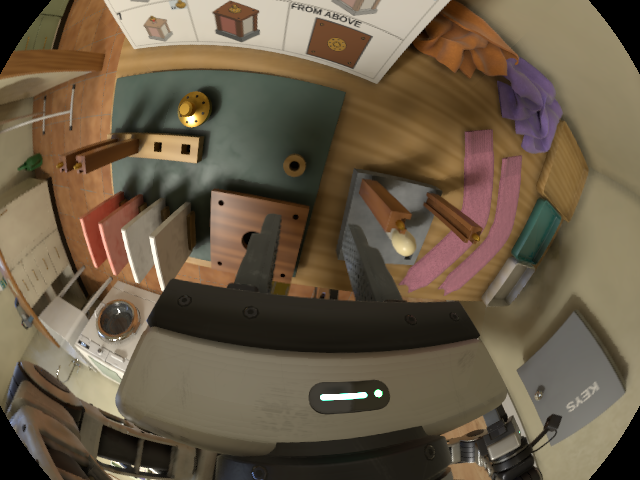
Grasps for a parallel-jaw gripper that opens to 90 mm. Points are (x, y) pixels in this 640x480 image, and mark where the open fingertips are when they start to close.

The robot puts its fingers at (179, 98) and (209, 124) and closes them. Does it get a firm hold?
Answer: Yes

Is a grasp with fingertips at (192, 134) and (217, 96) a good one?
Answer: No

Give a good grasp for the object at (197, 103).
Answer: [[185, 129], [208, 90]]

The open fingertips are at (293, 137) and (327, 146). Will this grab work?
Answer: No

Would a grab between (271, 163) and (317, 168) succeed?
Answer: Yes

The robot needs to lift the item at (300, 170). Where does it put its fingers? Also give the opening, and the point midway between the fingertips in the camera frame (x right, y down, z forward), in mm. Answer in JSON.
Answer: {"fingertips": [[277, 160], [311, 166]], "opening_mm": 52, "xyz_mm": [-37, -112, 305]}

